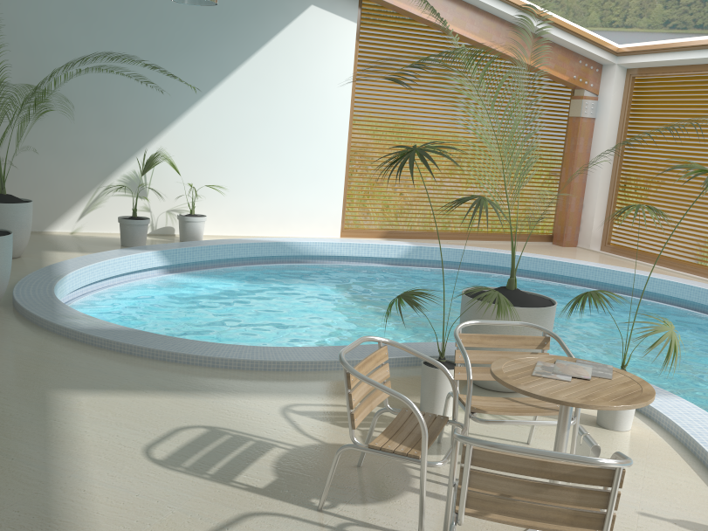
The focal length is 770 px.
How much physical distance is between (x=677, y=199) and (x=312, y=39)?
609 cm

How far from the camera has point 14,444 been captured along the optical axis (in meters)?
3.93

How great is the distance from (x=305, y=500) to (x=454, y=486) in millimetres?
824

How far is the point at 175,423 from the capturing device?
14.4ft

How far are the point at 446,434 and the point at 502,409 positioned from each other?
2.07ft

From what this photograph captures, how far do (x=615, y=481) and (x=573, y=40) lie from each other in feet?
36.0

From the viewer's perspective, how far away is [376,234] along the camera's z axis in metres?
12.7

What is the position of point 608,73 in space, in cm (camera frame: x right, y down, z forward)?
(416, -314, 1297)

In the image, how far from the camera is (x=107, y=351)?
5.59 meters

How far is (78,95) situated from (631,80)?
860cm

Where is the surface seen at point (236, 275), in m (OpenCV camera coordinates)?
(-1.54, 0.13, 10.05)

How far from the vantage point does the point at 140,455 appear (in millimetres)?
3931

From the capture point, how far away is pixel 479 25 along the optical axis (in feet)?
39.7

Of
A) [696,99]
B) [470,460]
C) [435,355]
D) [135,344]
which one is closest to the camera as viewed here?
[470,460]

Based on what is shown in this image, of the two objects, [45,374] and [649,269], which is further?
[649,269]

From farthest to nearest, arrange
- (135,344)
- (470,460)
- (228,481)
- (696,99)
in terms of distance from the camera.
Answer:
1. (696,99)
2. (135,344)
3. (228,481)
4. (470,460)

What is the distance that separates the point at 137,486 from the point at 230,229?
8.14m

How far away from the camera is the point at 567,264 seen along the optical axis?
37.1 ft

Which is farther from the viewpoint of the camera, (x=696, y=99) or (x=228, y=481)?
(x=696, y=99)

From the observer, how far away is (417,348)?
20.0 feet

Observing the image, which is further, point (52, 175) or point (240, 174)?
point (240, 174)

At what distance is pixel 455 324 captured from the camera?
8398 mm

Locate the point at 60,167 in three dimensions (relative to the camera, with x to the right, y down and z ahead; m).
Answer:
(-4.01, -1.34, 10.47)
